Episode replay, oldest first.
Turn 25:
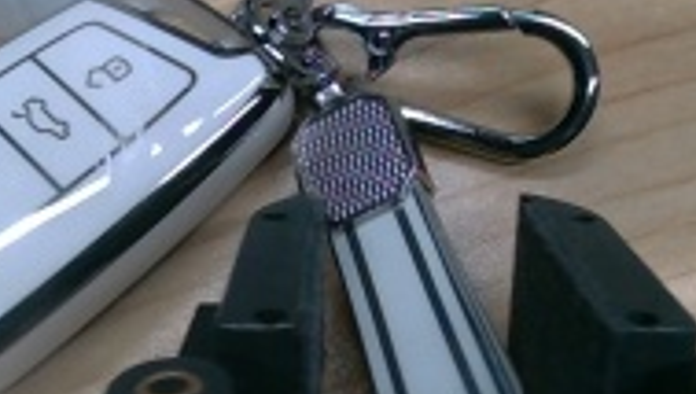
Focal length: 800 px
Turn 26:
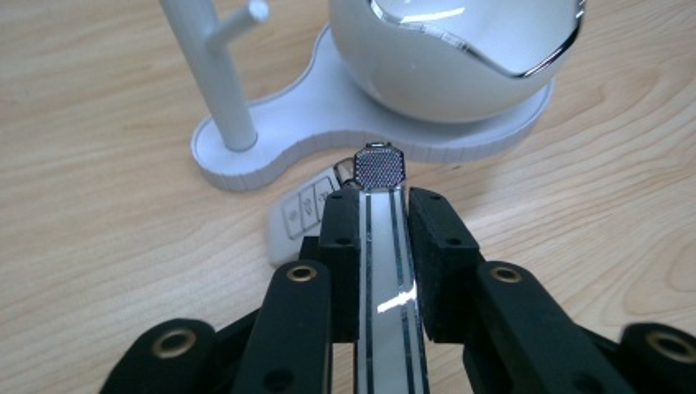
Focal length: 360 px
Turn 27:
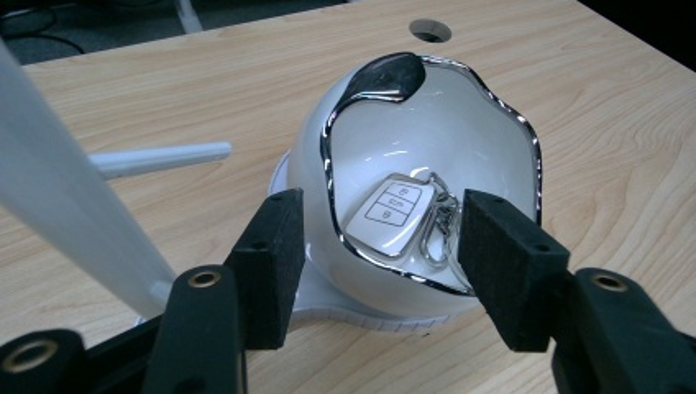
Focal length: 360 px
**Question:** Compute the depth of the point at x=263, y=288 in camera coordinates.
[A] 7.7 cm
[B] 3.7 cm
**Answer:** A

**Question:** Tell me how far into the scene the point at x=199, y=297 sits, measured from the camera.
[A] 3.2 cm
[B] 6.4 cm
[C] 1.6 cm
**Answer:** B

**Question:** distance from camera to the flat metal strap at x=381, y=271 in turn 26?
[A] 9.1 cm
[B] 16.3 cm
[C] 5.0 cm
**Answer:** A

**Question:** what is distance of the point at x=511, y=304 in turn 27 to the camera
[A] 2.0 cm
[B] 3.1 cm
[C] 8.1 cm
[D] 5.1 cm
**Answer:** C

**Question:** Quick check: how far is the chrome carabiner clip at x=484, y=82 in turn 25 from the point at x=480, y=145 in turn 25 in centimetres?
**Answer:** 1.9 cm.

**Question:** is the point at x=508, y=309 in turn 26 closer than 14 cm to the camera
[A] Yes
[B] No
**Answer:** A

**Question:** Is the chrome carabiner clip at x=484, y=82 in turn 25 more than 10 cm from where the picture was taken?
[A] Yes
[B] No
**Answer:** A

